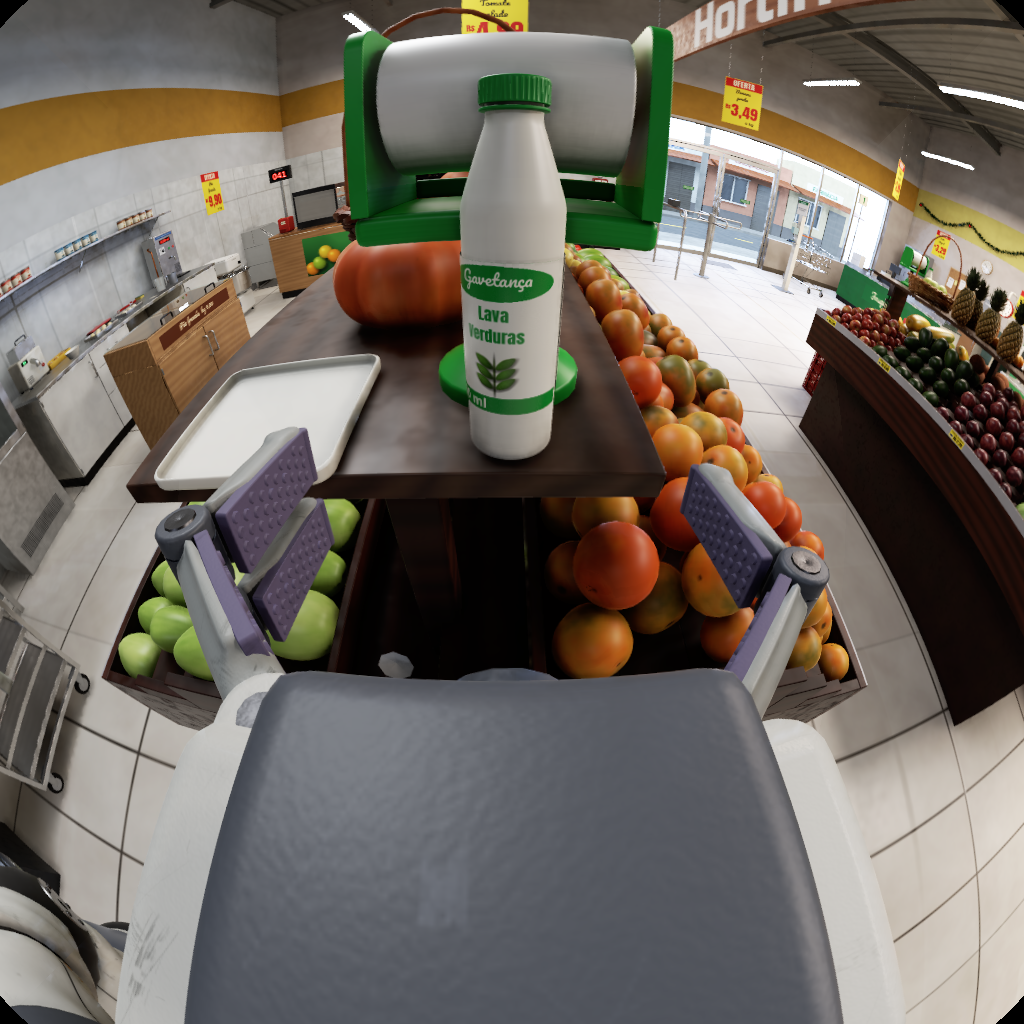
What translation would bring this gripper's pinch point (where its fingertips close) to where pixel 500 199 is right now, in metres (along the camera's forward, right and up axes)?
(0.017, -0.002, 0.127)

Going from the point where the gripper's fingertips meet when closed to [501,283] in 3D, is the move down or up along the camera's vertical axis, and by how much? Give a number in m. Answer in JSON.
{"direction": "up", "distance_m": 0.098}

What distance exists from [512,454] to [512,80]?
0.20m

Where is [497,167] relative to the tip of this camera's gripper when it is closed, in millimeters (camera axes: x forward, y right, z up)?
(9, -4, 141)

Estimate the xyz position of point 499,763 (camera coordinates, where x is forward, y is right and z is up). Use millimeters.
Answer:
(18, -1, -12)

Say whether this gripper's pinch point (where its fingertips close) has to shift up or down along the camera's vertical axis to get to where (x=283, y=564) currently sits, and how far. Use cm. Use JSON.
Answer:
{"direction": "down", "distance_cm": 2.3}

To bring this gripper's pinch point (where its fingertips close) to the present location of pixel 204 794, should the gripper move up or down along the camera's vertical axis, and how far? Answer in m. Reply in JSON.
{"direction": "down", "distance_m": 0.038}

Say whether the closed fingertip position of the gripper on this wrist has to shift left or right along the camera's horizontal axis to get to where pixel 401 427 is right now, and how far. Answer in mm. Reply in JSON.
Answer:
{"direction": "left", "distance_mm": 75}

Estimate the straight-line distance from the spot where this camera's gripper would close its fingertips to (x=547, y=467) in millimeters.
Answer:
129

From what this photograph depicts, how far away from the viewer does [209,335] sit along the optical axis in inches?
82.42

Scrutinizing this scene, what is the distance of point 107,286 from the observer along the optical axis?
7.535 ft

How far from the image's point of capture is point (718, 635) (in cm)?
36.6

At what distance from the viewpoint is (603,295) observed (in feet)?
2.95

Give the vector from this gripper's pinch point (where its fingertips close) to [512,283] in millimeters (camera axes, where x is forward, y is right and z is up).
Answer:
(45, 3, 97)

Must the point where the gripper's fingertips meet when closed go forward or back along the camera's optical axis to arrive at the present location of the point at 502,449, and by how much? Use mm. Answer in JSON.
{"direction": "forward", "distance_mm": 120}

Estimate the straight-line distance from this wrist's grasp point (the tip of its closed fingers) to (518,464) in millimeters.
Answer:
129

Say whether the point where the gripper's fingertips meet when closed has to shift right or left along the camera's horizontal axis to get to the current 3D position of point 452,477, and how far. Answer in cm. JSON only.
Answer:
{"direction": "left", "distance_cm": 3.3}

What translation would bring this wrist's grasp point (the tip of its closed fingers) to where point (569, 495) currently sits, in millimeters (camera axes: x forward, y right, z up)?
(136, 39, 2)

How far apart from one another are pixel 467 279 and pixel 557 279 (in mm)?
44

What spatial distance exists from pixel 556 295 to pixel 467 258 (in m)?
0.05
